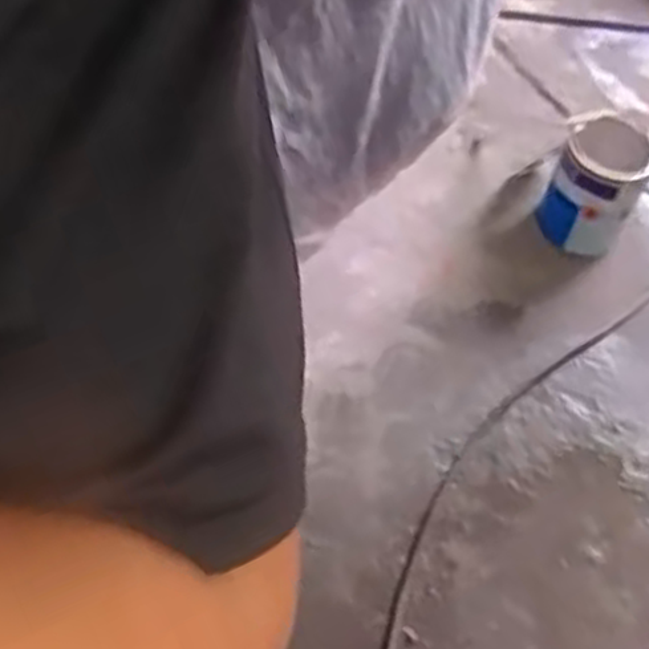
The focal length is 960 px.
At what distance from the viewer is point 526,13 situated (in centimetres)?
208.5

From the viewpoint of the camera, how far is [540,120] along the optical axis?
1899 millimetres

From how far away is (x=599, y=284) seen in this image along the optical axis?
1.664m

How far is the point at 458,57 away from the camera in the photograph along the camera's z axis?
132.3cm

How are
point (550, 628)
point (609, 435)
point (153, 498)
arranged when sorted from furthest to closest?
point (609, 435) > point (550, 628) > point (153, 498)

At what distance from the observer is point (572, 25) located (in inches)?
81.86

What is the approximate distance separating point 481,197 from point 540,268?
0.193 meters

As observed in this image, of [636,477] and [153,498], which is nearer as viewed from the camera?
[153,498]

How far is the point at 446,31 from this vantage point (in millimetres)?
1237

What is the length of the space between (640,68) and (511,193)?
0.474 meters

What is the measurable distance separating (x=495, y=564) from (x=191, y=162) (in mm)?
1307

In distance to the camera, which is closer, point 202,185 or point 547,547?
point 202,185

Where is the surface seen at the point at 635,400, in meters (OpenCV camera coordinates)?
(0.523, 0.126, 1.594)

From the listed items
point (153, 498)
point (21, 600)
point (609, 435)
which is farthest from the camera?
point (609, 435)

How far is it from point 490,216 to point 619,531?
64.0 cm

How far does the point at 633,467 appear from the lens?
149.8 centimetres

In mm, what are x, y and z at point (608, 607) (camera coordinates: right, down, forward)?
(424, 420, 1378)

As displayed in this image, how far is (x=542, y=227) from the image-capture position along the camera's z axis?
1741 millimetres

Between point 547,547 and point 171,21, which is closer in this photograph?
point 171,21

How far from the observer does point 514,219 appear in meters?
1.761

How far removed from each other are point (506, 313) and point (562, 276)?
0.379ft

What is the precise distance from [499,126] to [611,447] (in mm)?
690

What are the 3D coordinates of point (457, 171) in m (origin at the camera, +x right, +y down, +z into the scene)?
(0.250, -0.282, 1.840)
